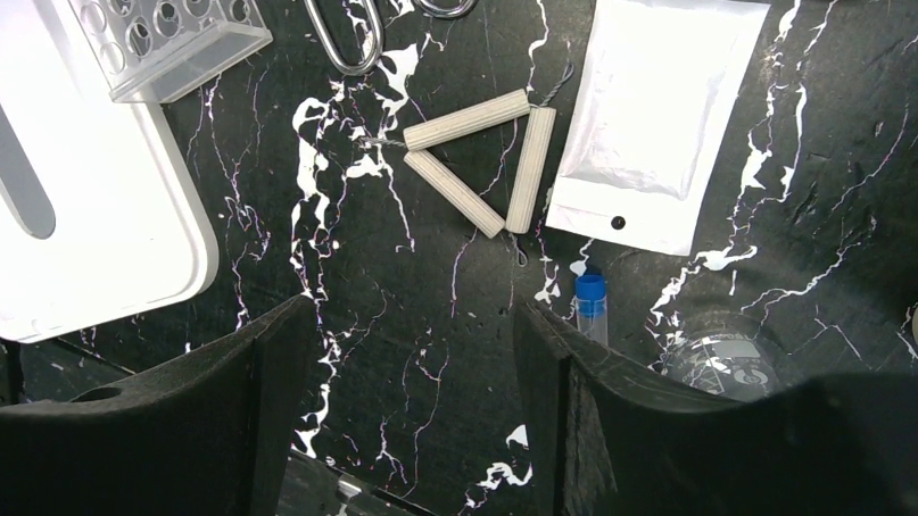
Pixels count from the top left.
Looking from the bottom of the picture upward, is the white pouch at (659,119) seen later than the blue-capped tube at (594,305)?
yes
If the gripper slid straight sideways into the blue-capped tube at (594,305), which side of the blue-capped tube at (594,305), as the camera sees it, would take the hit, right or left?
left
If a push sent the white pouch at (659,119) sliding away from the white triangle at (482,164), which direction would it head from the camera's viewpoint, right or left?
right
To slide the white triangle at (482,164) horizontally in the image until it touches the white pouch at (659,119), which way does the white triangle at (482,164) move, right or left?
right
Seen from the wrist camera, should the robot steer its gripper left or right to retreat from the blue-capped tube at (594,305)?
left
